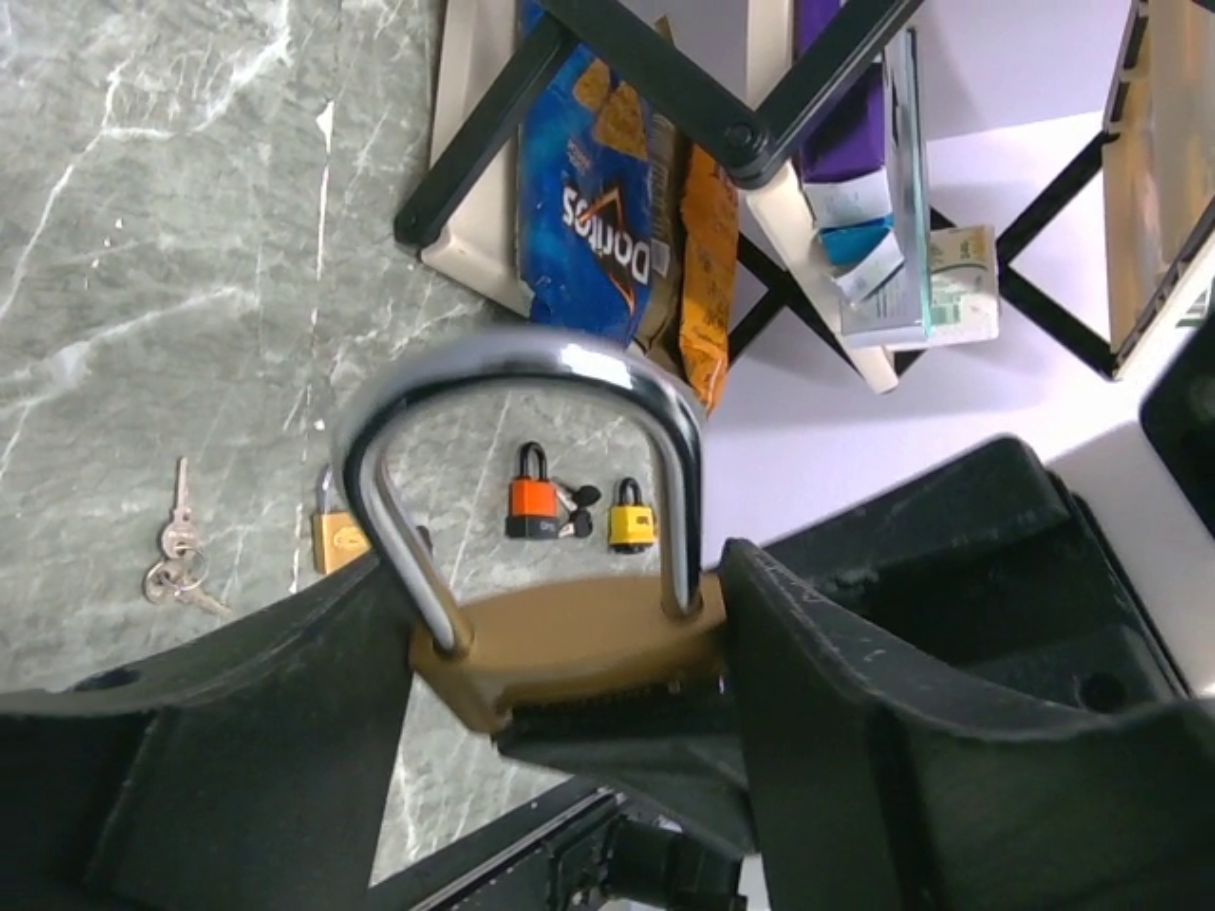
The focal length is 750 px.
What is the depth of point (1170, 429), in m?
0.16
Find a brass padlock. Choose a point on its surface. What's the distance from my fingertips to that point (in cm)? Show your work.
Where the fingertips would meet: pixel (575, 548), depth ≈ 14.9 cm
Brass padlock: pixel (614, 634), depth ≈ 14.0 cm
Forward = object depth − fingertip depth = 14.0 − 14.9 = -0.9 cm
Right of the fingertips ≈ 0.8 cm
Down from the fingertips ≈ 1.5 cm
Total distance = √(forward² + right² + down²) = √((-0.9)² + 0.8² + 1.5²) = 1.9 cm
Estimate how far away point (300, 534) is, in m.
0.38
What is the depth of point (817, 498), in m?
0.88
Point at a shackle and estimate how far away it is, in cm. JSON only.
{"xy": [507, 359], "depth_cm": 8.5}
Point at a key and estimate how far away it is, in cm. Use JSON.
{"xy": [179, 536], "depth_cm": 31.7}
